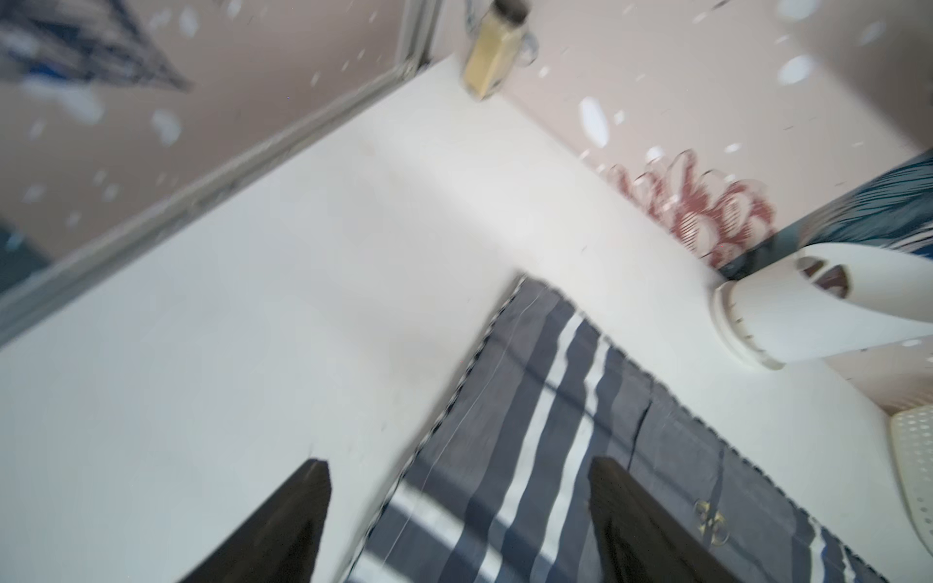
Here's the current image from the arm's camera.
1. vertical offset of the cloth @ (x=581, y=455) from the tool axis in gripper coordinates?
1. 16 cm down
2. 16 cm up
1.
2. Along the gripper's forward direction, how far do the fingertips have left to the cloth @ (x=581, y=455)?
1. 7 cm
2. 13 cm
2.
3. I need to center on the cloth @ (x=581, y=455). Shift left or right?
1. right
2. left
1.
